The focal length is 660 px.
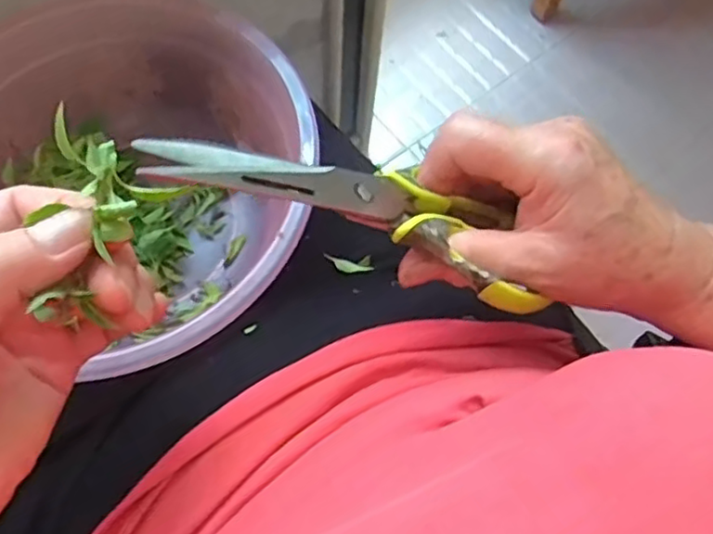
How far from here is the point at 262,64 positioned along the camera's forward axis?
0.425 m

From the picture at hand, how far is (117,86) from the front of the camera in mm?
490

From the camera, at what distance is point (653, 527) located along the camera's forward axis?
191 mm

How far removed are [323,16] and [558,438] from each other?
61.2 cm

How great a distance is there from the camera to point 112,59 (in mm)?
477

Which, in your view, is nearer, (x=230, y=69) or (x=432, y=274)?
(x=432, y=274)

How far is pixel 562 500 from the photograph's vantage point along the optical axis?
20.0 cm

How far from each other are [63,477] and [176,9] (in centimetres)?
30.9

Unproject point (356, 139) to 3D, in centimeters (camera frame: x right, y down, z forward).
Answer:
(-0.1, -19.6, 100.5)

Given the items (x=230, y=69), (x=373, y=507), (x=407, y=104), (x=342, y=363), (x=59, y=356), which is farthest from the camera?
(x=407, y=104)

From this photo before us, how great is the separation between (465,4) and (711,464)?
122.5 centimetres

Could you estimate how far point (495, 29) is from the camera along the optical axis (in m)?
1.294

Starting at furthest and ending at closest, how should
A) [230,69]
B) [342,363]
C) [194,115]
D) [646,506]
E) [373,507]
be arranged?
[194,115], [230,69], [342,363], [373,507], [646,506]

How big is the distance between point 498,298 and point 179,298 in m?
0.243

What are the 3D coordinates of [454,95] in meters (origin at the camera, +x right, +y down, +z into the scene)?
(0.184, -0.322, 1.231)

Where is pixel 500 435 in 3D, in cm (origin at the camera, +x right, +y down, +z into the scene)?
(5.1, 5.9, 23.5)

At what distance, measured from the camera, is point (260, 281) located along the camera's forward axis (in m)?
0.363

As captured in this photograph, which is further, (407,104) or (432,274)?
(407,104)

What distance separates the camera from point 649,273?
0.906 feet

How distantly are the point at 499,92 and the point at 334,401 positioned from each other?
106.1 centimetres

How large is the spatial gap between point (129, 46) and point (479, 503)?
1.350 feet

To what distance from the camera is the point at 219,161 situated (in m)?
0.232

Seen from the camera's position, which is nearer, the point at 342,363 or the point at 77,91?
the point at 342,363
